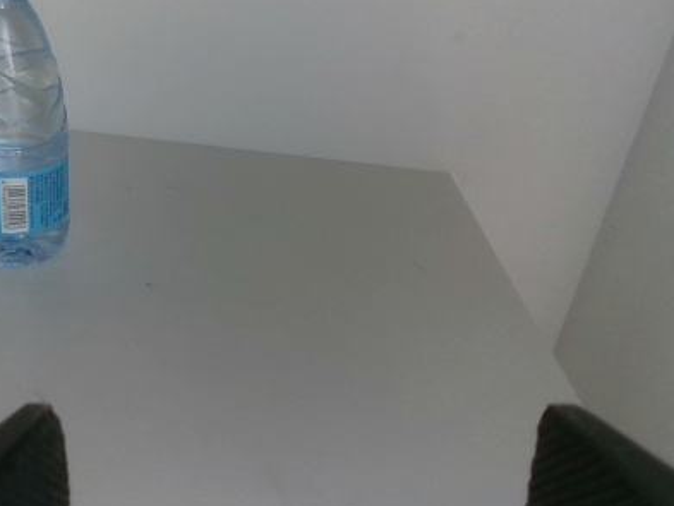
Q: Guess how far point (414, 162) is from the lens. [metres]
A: 0.681 metres.
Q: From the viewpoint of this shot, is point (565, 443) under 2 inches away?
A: No.
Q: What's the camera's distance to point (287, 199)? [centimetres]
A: 58.3 centimetres.
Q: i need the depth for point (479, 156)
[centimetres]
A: 68.7 centimetres.
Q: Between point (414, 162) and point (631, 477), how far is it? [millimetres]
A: 595 millimetres.
